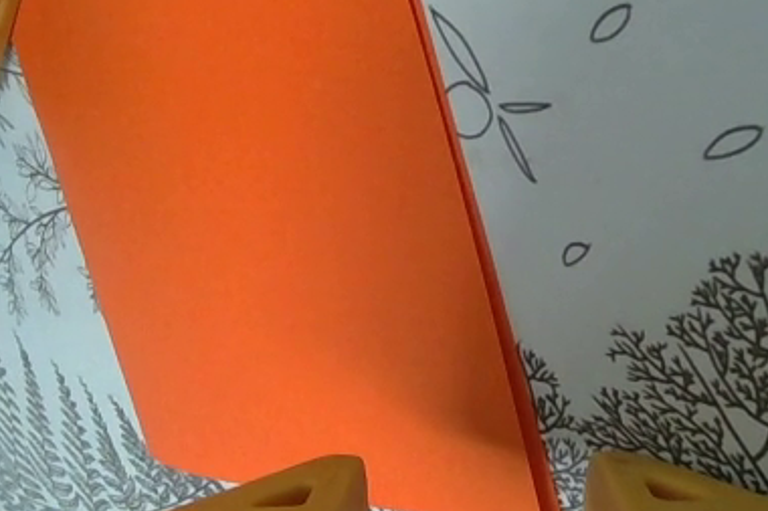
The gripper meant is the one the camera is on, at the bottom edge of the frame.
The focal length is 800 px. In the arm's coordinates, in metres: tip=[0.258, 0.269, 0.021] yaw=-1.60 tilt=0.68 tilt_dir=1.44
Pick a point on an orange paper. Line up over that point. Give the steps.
Orange paper: pixel (223, 43)
Going straight down, the gripper lands at: (518, 459)
Error right in the picture ≈ -0.048 m
Error up in the picture ≈ 0.047 m
Picture right, in the arm's axes = (cos(yaw), sin(yaw)) = (cos(-1.60), sin(-1.60)) = (-0.029, -1.000)
Picture up, in the arm's axes = (-sin(yaw), cos(yaw)) = (1.000, -0.029)
Move = error right · picture right + error up · picture up = -0.048 · (-0.029, -1.000) + 0.047 · (1.000, -0.029) = (0.048, 0.047) m
Goal = tip + move = (0.258, 0.269) + (0.048, 0.047) = (0.306, 0.316) m
Length of the move = √(0.048² + 0.047²) = 0.067 m
Lined up before moving (within 0.02 m)? 0.067 ≥ 0.02, so no
